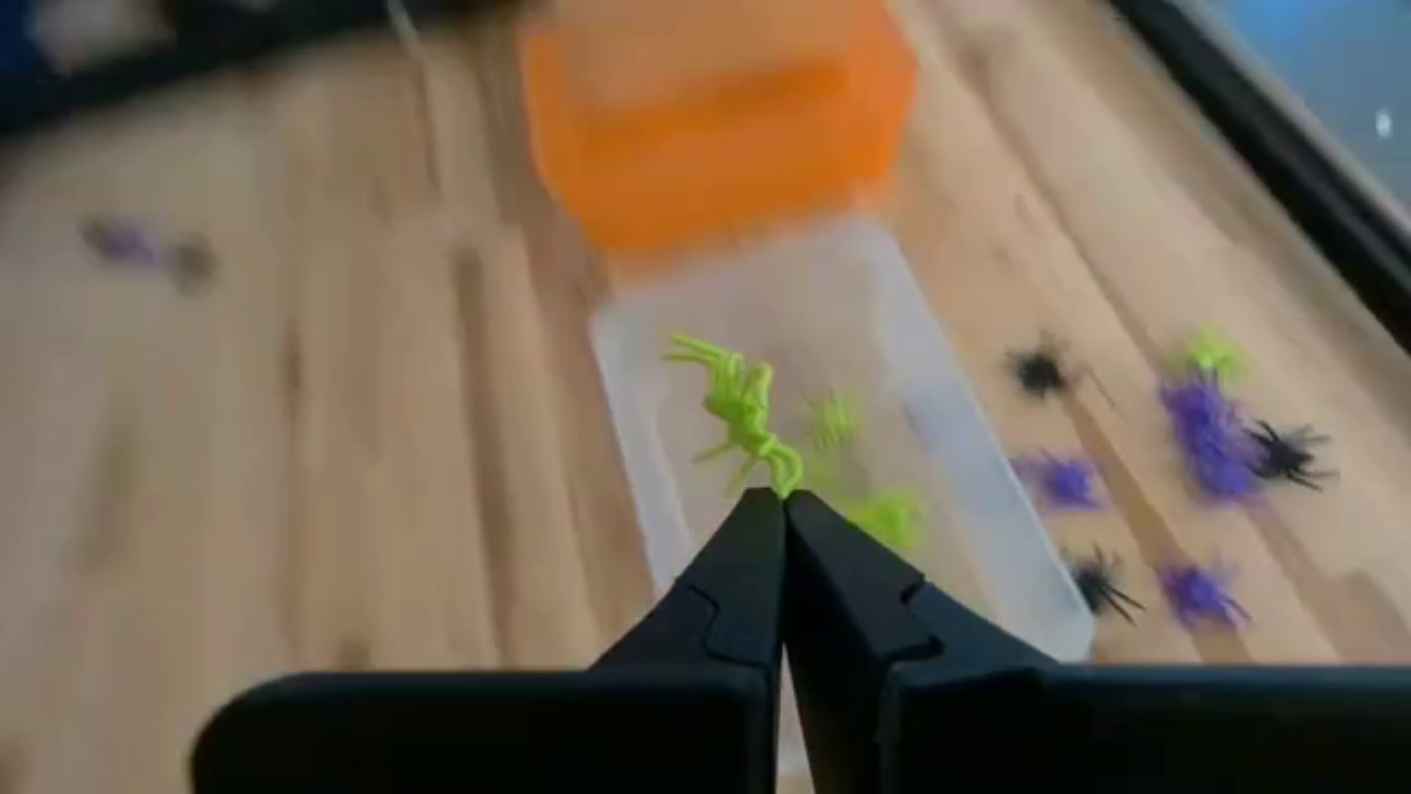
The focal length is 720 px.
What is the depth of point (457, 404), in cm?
36.0
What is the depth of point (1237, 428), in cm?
29.5
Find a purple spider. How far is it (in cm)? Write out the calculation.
Position in the image: (1193, 583)
Endpoints: (1173, 607), (1226, 586)
Apparent span = √((1226 - 1173)² + (607 - 586)²) = 57 px
True span ≈ 2.1 cm
Distance = focal length · true span / apparent span = 720 · 2.1 / 57 = 26.5 cm
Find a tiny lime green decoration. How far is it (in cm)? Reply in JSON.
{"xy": [1207, 353], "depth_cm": 31.2}
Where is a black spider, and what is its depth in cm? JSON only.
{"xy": [1286, 455], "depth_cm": 28.8}
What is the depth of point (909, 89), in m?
0.332
